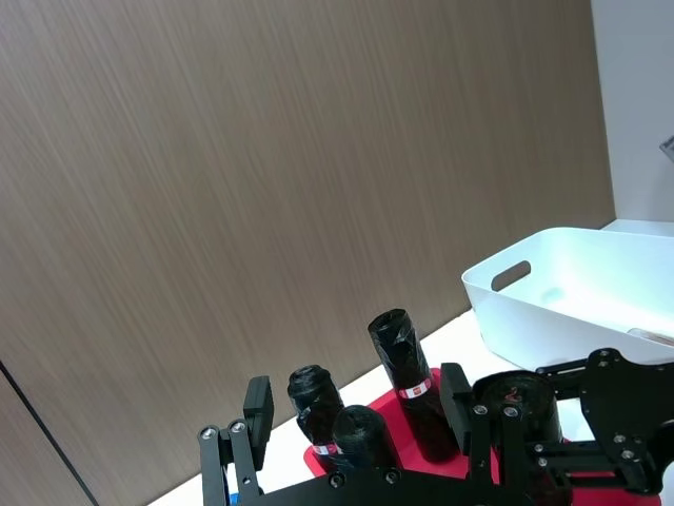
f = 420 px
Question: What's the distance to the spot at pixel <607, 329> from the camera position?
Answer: Looks like 380 millimeters.

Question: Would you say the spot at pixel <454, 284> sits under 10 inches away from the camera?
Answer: nope

